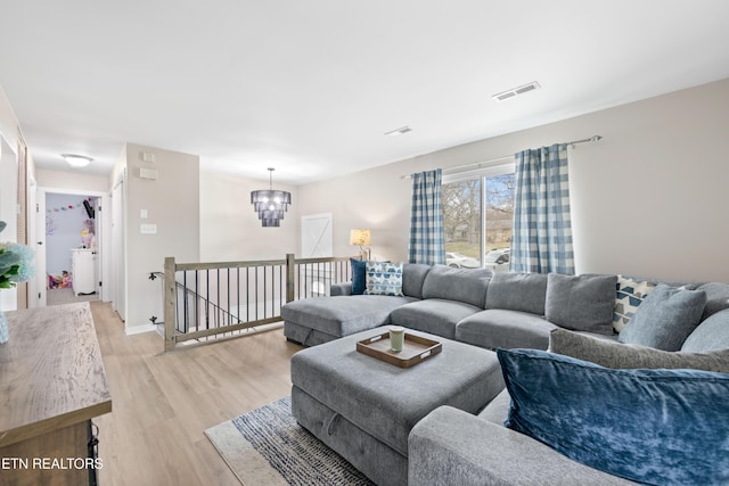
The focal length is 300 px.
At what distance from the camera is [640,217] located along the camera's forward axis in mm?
2699

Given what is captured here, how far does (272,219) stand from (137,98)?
241 cm

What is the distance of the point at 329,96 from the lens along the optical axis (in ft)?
8.47

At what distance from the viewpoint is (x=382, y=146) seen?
397cm

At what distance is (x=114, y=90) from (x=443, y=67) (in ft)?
8.72

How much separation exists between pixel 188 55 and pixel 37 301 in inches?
206

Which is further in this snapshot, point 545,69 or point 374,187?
point 374,187

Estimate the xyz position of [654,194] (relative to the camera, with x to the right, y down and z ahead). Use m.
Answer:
(2.57, -0.43, 2.62)

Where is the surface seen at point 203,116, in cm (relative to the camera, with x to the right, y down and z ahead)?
(-163, -128, 299)

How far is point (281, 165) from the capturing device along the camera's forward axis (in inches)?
194

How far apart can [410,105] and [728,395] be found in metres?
2.70

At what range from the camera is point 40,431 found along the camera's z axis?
2.12 ft

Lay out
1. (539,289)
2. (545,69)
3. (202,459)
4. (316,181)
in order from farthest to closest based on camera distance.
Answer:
(316,181), (539,289), (545,69), (202,459)

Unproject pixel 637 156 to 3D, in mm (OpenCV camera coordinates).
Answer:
(2487, -789, 2699)

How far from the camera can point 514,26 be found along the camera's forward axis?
1754 mm

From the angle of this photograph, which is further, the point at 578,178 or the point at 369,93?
the point at 578,178

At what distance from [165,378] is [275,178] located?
4151mm

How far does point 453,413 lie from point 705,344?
4.39ft

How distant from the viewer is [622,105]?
9.05ft

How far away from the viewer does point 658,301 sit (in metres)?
1.91

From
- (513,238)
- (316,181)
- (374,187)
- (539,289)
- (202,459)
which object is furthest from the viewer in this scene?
(316,181)

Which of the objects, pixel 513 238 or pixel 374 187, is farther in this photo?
pixel 374 187

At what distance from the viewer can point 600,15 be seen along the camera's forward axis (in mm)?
1662
